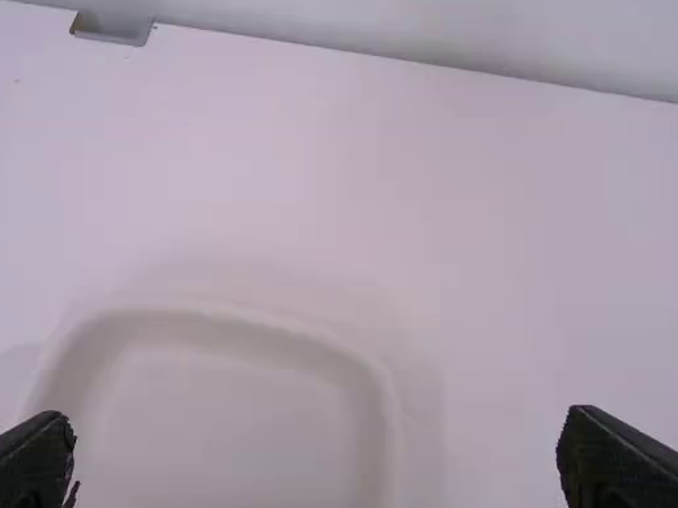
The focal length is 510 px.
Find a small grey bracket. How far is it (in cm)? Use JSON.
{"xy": [119, 29], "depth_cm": 44.3}
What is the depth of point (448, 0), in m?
0.417
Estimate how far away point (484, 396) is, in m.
0.319
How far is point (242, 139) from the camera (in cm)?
39.3
